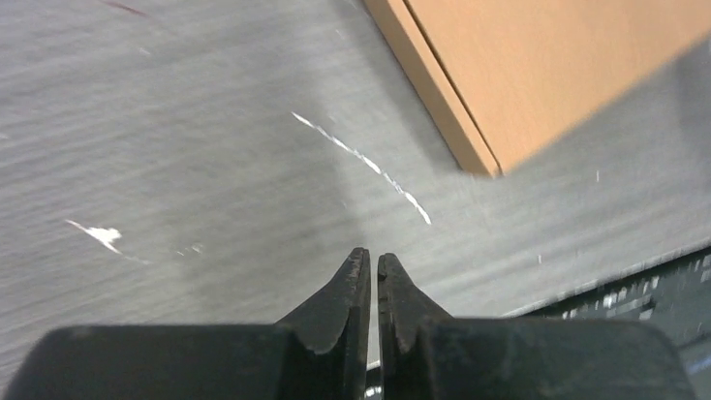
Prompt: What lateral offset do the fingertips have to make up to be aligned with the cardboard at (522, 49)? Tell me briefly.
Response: Best guess: 6.1 centimetres to the right.

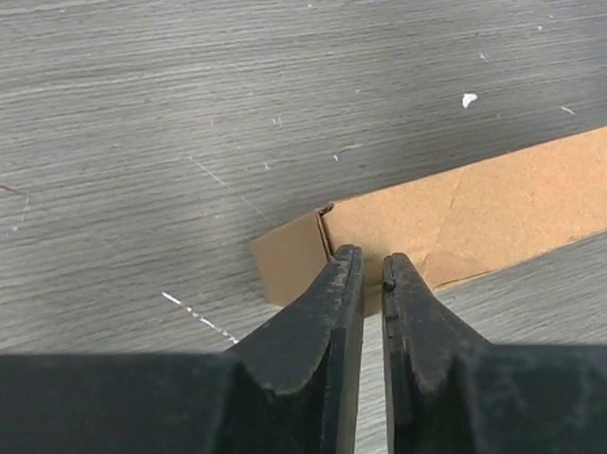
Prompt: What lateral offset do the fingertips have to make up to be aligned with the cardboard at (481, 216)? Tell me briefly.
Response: Best guess: 3.1 centimetres to the right.

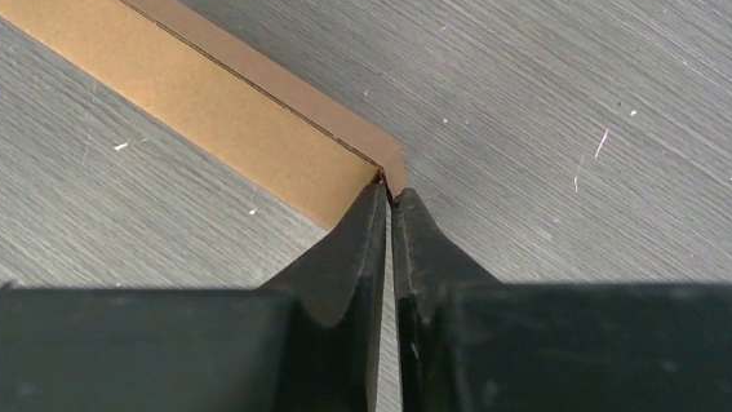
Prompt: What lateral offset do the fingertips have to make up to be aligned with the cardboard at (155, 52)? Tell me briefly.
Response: Best guess: 6.7 centimetres to the left.

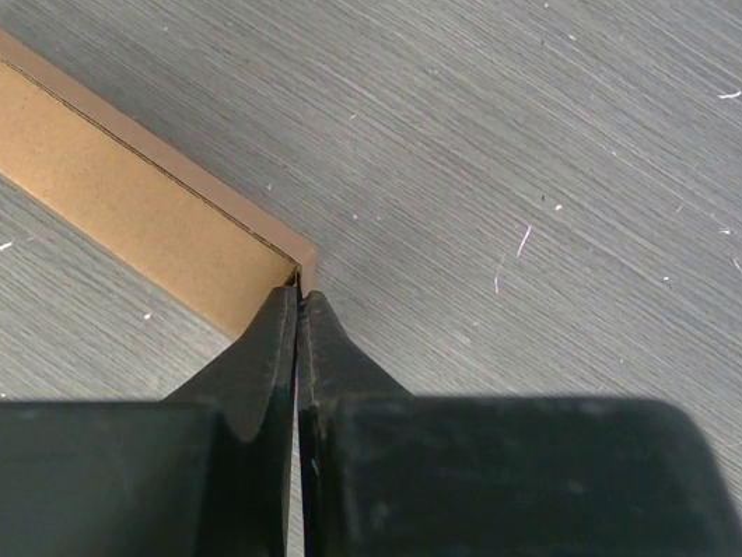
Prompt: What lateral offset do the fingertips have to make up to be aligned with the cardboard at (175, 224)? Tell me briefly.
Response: Best guess: 3.2 centimetres to the left.

